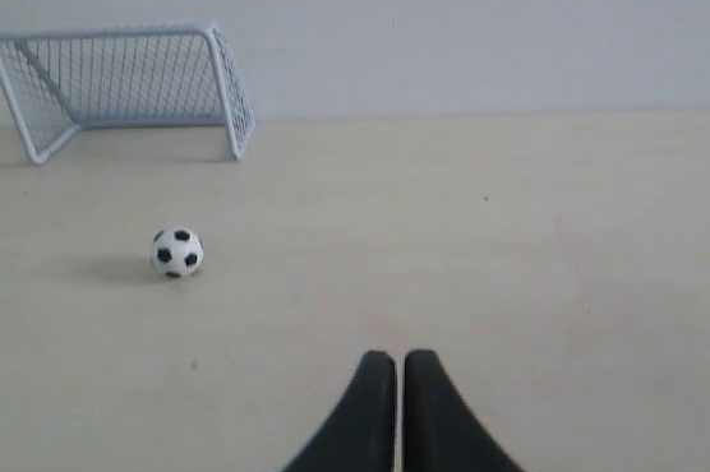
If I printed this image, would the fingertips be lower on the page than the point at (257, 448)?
no
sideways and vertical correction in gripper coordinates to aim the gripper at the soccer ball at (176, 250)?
6.1 inches to the left, then 3.8 inches down
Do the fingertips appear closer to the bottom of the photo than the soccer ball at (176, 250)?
yes
